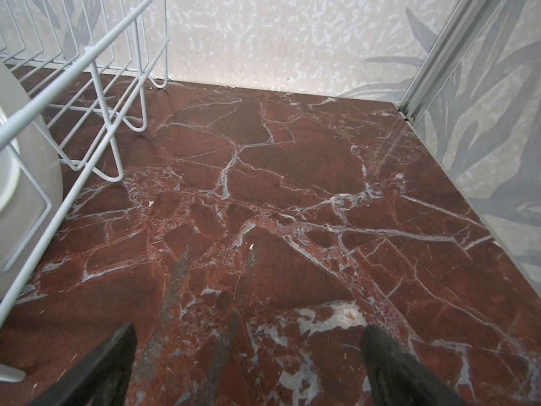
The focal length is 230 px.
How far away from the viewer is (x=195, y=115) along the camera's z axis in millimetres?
305

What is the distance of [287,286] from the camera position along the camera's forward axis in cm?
18.2

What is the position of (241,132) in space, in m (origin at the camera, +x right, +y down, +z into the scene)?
(-0.040, -0.086, 0.297)

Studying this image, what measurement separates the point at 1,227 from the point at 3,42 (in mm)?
409

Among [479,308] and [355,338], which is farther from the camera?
[479,308]

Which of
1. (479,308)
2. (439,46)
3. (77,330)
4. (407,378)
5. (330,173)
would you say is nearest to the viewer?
(407,378)

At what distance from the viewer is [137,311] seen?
149 millimetres

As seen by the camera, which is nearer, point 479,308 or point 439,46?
point 479,308

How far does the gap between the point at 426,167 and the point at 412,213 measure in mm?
90

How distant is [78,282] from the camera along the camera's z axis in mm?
151

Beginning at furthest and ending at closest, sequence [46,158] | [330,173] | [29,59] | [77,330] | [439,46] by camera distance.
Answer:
[439,46] > [29,59] > [330,173] > [46,158] > [77,330]

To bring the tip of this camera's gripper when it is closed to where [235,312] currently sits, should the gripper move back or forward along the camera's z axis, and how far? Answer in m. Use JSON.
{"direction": "forward", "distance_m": 0.069}

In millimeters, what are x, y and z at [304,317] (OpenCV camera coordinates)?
(24, 78, 170)

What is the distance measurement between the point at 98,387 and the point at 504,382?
24.2 centimetres

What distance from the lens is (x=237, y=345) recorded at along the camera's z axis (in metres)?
0.149

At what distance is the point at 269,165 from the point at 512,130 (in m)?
0.310

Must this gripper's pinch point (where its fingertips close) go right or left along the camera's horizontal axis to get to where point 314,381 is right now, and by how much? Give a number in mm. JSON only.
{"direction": "right", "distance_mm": 39}

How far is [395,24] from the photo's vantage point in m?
0.380

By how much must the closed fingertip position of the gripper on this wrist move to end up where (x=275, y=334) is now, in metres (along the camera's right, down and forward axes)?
(0.014, 0.034, 0.066)

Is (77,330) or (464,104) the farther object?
(464,104)

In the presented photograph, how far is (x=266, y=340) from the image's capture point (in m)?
0.155

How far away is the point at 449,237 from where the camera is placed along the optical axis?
0.246 metres

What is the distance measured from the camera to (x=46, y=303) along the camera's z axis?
139 mm

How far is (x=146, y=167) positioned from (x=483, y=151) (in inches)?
17.38

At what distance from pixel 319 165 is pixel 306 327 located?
0.568 ft

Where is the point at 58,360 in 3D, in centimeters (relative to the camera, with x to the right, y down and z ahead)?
(-12.9, 8.9, 12.4)

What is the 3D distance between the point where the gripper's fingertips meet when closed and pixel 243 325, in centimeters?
7.1
